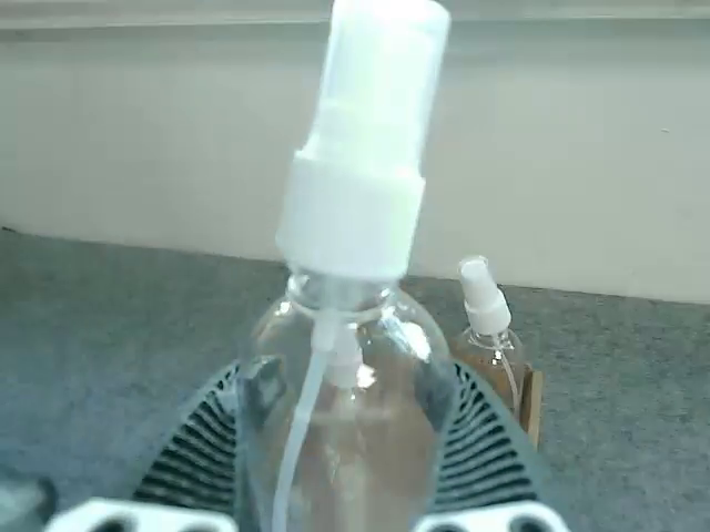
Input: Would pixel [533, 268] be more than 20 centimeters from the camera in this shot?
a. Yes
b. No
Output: a. Yes
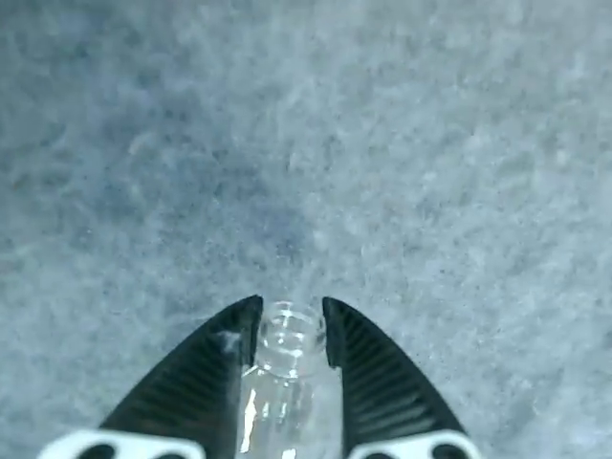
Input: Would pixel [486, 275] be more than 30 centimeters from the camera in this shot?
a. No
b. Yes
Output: a. No
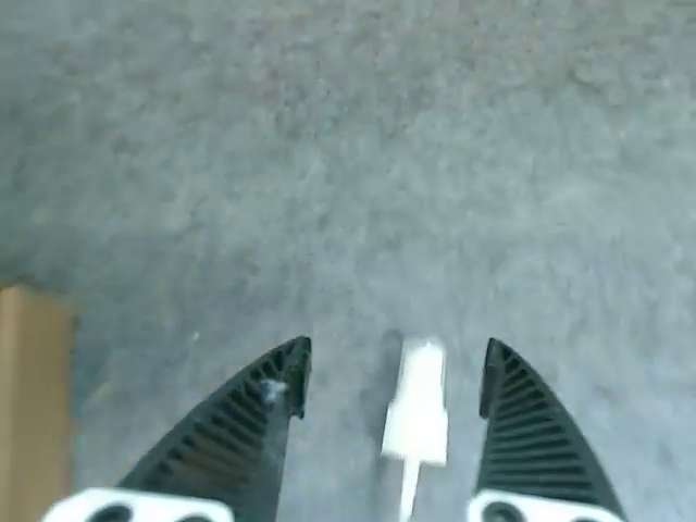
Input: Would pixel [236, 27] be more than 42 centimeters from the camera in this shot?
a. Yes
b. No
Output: b. No
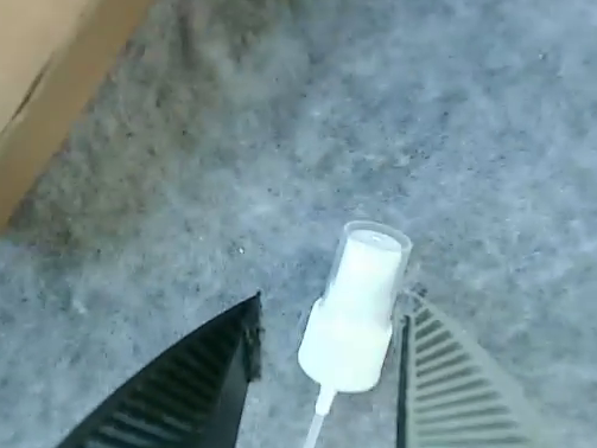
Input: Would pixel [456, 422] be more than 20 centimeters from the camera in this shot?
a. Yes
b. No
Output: b. No
